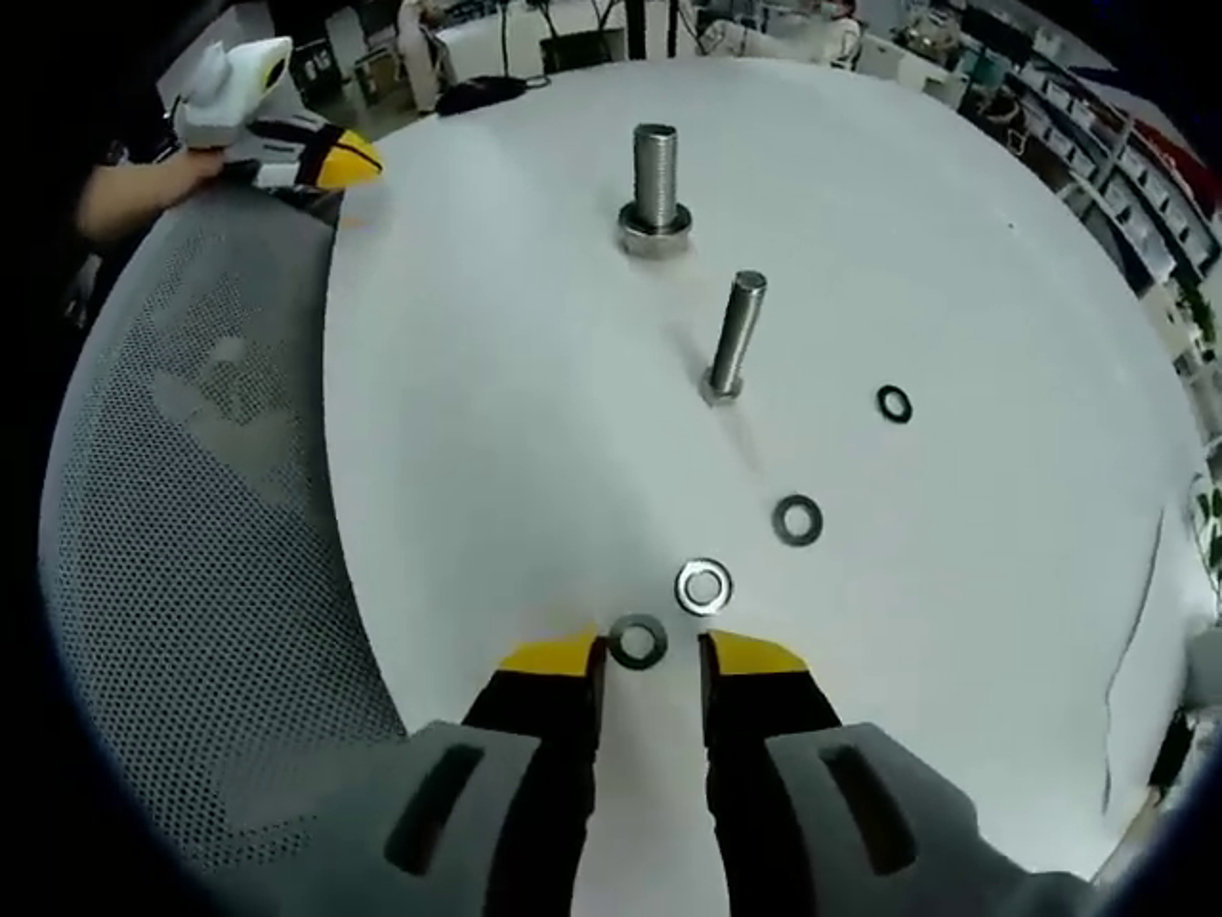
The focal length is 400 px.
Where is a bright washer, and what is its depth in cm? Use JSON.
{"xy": [703, 585], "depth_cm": 13.0}
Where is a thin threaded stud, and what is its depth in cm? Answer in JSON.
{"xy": [734, 335], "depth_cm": 11.9}
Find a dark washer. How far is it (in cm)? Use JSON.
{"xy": [636, 642], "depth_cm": 12.4}
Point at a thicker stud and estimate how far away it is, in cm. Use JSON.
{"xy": [655, 188], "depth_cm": 14.9}
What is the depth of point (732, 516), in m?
0.138
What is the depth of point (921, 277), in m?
0.184
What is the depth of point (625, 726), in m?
0.113
